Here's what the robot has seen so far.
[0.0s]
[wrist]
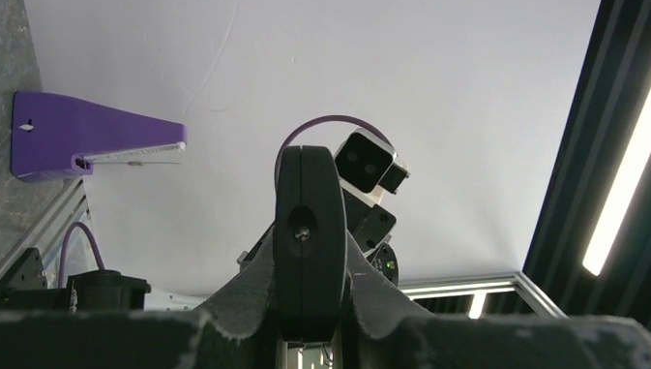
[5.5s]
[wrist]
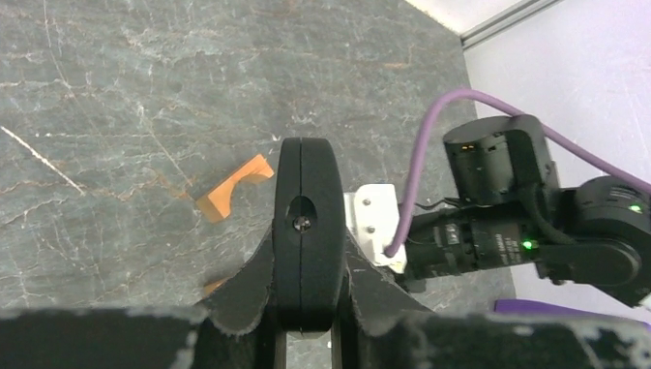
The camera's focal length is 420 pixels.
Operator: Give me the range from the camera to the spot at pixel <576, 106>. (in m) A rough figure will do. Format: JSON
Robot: {"value_m": 0.8}
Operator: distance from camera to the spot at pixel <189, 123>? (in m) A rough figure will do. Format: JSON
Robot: {"value_m": 0.4}
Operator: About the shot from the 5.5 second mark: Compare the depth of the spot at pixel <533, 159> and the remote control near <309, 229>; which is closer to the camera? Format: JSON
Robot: {"value": "remote control near <309, 229>"}
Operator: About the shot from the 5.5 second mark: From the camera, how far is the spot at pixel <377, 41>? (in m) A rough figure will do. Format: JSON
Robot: {"value_m": 0.7}
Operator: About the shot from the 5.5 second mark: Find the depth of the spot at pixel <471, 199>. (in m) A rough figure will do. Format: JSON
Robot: {"value_m": 0.3}
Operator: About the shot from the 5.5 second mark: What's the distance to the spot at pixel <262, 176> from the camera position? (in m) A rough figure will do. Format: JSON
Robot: {"value_m": 0.4}
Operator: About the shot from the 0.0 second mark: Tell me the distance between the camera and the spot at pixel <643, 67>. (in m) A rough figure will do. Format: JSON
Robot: {"value_m": 2.1}
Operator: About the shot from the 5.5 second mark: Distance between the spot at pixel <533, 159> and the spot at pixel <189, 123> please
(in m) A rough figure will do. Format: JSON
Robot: {"value_m": 0.3}
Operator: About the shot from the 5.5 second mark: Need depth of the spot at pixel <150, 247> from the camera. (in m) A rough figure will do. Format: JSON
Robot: {"value_m": 0.3}
